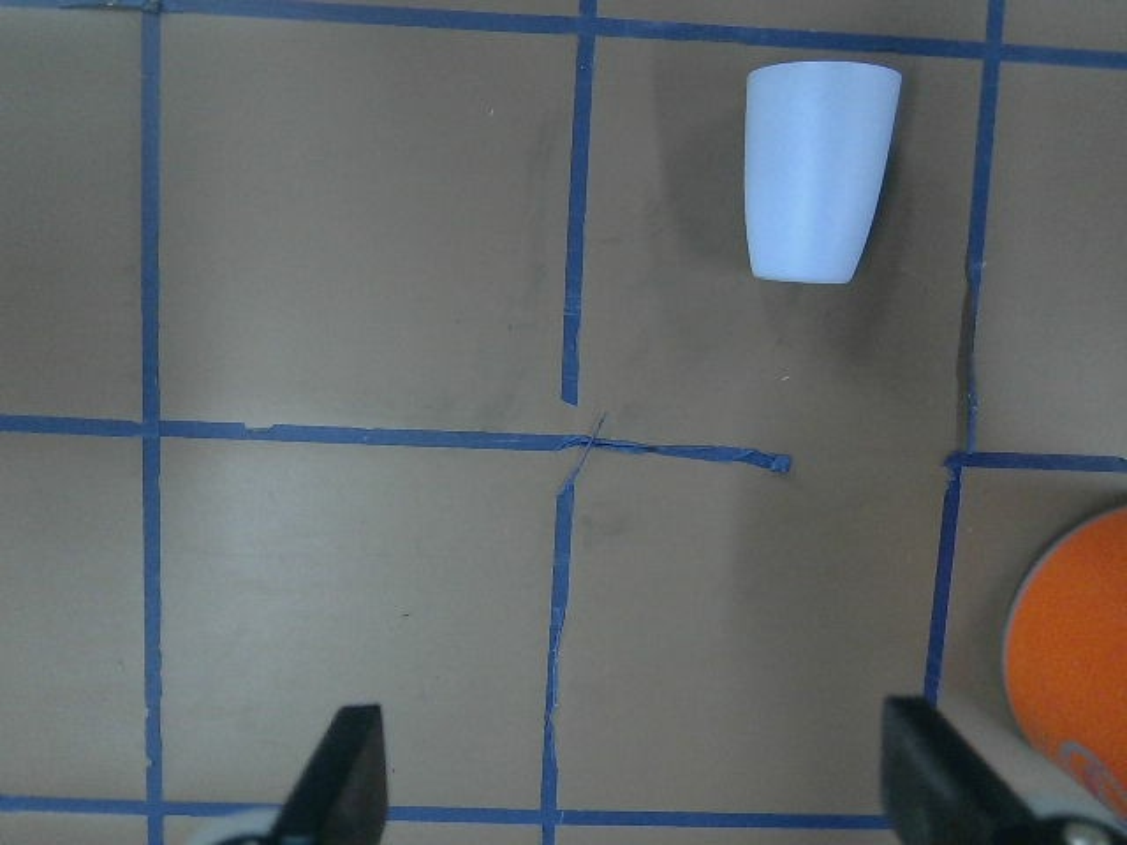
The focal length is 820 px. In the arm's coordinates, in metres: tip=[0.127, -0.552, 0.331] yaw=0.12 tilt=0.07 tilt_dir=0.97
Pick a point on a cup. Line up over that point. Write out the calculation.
Cup: at (819, 115)
Going straight down, the gripper lands at: (566, 493)
Offset right in the image: about 0.125 m
Offset up in the image: about 0.195 m
Image right, in the arm's axes = (cos(yaw), sin(yaw)) = (cos(0.12), sin(0.12)) = (0.993, 0.120)
Image up, in the arm's axes = (-sin(yaw), cos(yaw)) = (-0.120, 0.993)
Move = offset right * image right + offset up * image up = 0.125 * (0.993, 0.120) + 0.195 * (-0.120, 0.993) = (0.101, 0.209) m
New position = tip + move = (0.127, -0.552) + (0.101, 0.209) = (0.228, -0.343) m
Length of the move = sqrt(0.101^2 + 0.209^2) = 0.232 m
Lined up before the move (within 0.02 m)? 0.232 >= 0.02, so no
